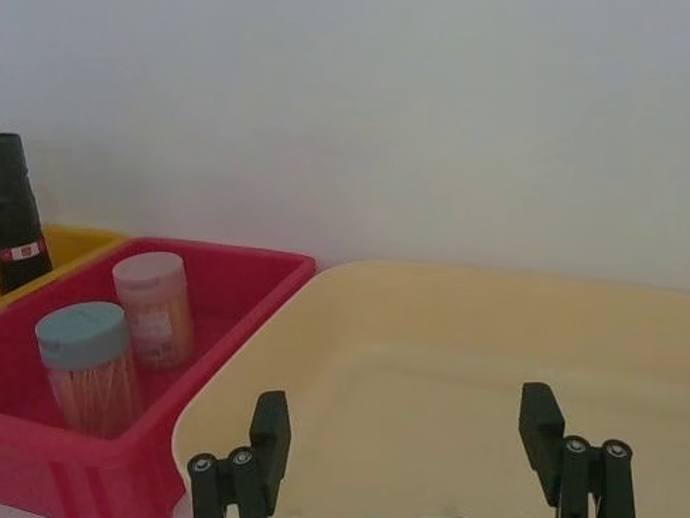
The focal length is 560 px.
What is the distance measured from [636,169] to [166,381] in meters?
0.362

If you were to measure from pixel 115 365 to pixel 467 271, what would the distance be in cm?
24.3

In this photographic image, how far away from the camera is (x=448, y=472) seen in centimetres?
32.9

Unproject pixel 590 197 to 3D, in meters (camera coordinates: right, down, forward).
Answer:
(0.169, -0.042, 0.373)

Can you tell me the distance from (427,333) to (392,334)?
2.8 centimetres

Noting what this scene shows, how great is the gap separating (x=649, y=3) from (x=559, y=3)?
52 millimetres

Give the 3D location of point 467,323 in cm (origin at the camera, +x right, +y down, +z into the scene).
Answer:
(9.3, 4.9, 41.5)

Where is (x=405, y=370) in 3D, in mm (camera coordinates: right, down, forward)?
(46, 84, 415)

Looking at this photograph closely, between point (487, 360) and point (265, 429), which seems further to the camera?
point (487, 360)

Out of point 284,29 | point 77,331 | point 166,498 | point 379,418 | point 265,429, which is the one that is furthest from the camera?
point 284,29

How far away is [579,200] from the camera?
0.377m

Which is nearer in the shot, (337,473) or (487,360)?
(337,473)

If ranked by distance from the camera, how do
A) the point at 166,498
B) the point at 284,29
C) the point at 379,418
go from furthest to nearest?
the point at 284,29 > the point at 379,418 > the point at 166,498

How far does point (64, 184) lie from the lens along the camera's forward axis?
20.82 inches

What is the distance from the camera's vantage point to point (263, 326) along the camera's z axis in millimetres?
337

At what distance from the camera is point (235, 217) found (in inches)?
19.01

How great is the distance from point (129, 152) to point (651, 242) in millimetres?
422

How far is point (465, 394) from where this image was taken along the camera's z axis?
391 millimetres

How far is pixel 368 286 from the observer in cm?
42.4

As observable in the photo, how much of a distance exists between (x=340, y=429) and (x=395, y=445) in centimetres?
3.9

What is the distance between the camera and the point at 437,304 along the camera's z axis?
1.369ft

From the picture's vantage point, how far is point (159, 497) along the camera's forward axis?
285 millimetres

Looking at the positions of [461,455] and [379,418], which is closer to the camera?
[461,455]
